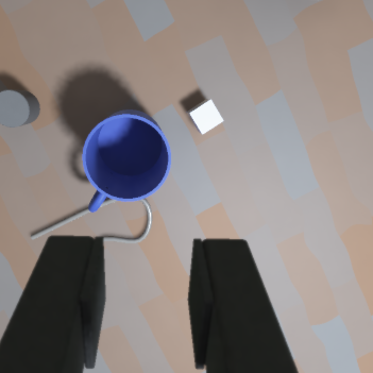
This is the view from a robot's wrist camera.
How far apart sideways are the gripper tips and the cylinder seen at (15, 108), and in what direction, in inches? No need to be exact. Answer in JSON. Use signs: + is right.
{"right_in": -6}
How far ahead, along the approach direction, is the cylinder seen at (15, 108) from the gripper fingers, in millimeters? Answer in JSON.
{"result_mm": 316}
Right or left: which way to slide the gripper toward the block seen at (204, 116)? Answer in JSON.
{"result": "right"}
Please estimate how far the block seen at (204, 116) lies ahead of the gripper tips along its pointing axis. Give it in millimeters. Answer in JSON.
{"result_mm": 337}
